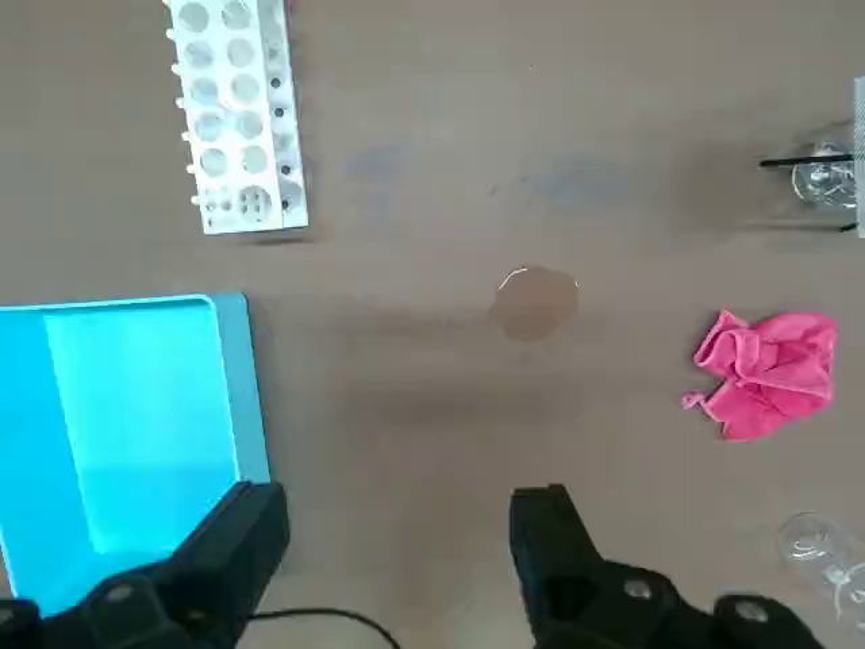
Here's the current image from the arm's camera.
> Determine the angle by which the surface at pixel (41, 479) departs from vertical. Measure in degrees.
3
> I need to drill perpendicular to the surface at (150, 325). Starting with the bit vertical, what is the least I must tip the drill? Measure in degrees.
1
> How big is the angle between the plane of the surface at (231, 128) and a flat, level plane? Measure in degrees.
6
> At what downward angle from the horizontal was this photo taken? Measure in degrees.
79
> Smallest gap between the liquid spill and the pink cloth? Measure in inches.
5.5
